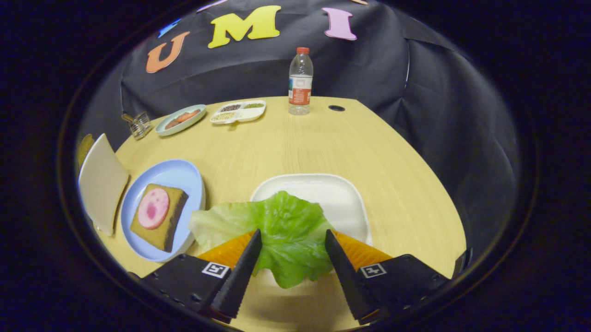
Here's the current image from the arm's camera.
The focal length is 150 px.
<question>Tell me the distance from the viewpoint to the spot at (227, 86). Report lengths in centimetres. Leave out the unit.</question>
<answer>55.3</answer>
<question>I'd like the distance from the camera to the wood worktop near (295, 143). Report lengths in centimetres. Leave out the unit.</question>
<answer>30.0</answer>
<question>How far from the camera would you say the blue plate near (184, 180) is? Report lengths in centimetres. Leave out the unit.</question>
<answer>19.6</answer>
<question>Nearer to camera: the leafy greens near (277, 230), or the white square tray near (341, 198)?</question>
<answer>leafy greens</answer>
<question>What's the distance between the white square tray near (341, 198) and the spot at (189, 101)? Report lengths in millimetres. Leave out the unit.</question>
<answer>861</answer>
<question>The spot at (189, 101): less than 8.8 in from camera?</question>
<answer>No</answer>
